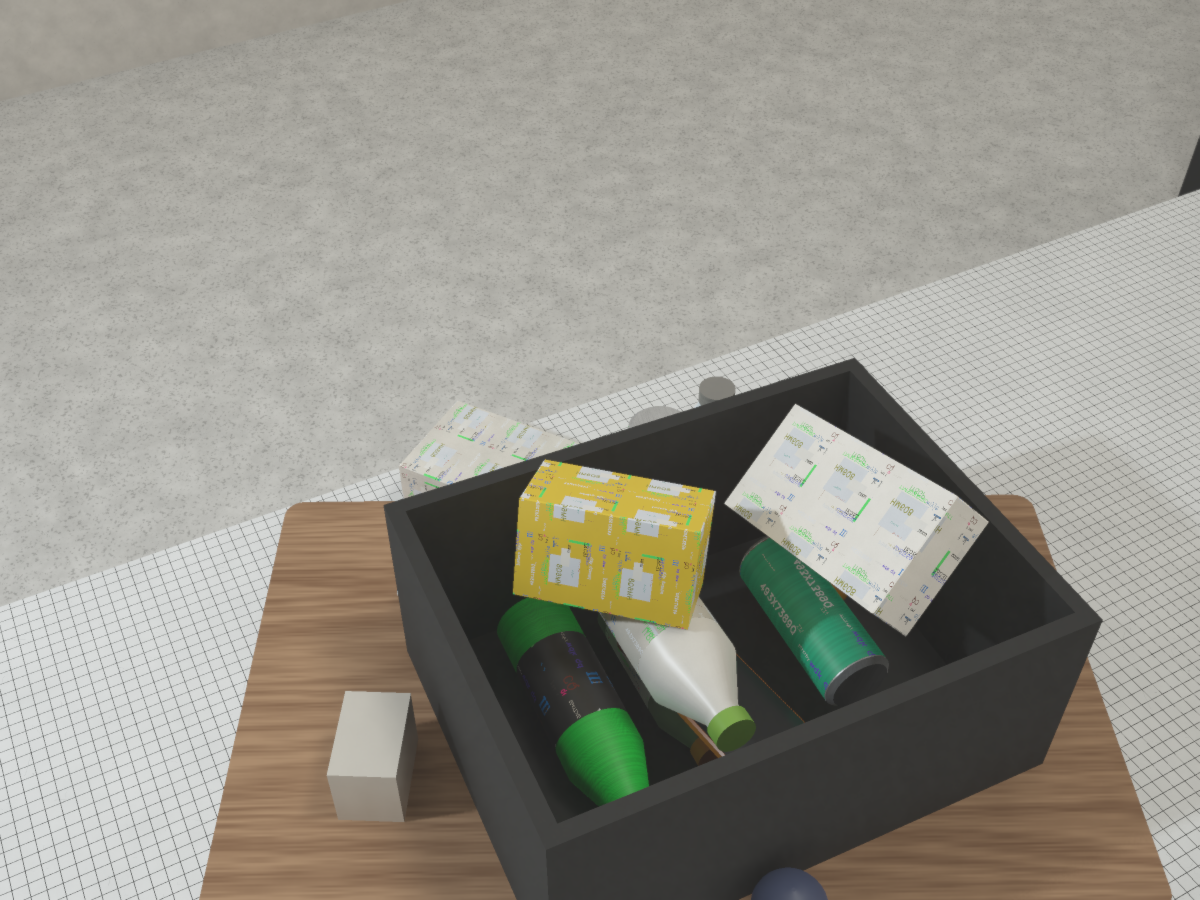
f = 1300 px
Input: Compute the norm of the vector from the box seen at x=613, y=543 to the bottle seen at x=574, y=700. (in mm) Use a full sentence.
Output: A straight line from the box seen at x=613, y=543 to the bottle seen at x=574, y=700 would be 137 mm long.
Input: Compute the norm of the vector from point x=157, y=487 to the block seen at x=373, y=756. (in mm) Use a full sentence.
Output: A straight line from point x=157, y=487 to the block seen at x=373, y=756 would be 1354 mm long.
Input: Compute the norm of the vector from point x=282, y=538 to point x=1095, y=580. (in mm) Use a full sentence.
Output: A straight line from point x=282, y=538 to point x=1095, y=580 would be 703 mm long.
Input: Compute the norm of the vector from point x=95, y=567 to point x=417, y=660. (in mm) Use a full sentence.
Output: A straight line from point x=95, y=567 to point x=417, y=660 would be 1182 mm long.
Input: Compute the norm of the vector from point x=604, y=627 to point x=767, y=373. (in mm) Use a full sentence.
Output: A straight line from point x=604, y=627 to point x=767, y=373 would be 389 mm long.
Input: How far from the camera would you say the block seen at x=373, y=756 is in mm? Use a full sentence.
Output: The z-distance from the camera to the block seen at x=373, y=756 is 912 mm.
